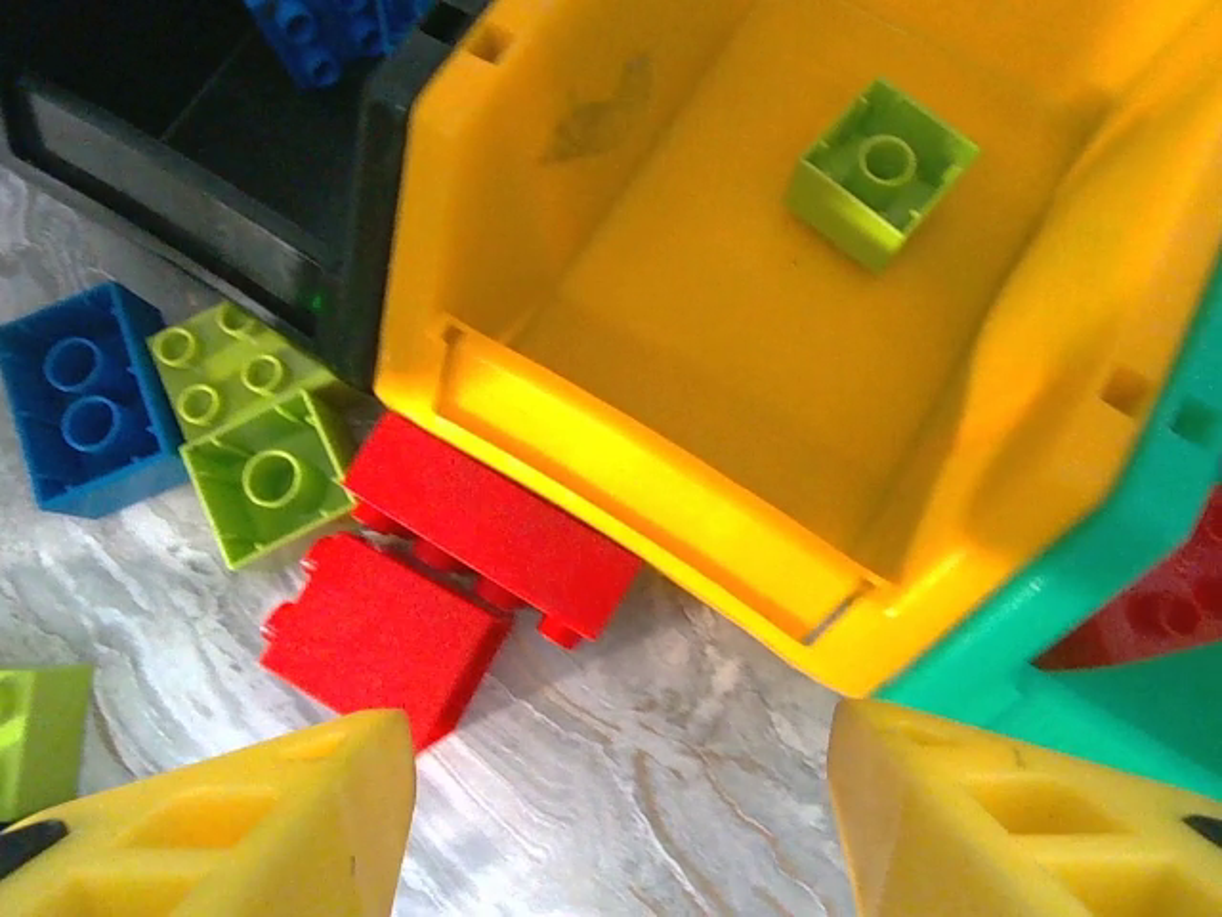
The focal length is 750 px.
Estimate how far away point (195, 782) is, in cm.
7.1
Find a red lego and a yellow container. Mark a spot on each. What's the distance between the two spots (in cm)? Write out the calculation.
Red lego: at (417, 488), depth ≈ 15.8 cm
Yellow container: at (837, 447), depth ≈ 18.4 cm
Offset across the image ≈ 9.7 cm
Depth offset = 18.4 - 15.8 = 2.6 cm
Straight-line distance = √(offset across the image² + depth offset²) = √(9.7² + 2.6²) = 10.0 cm
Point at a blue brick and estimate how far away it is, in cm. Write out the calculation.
Position in the image: (100, 438)
Edges: (68, 298), (125, 504)
Size in pixels = √((125 - 68)² + (504 - 298)²) = 214 px
Physical size ≈ 5.1 cm
Depth = focal length × physical size / size in pixels = 750 × 5.1 / 214 = 17.9 cm
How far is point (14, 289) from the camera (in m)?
0.204
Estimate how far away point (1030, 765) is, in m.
0.072
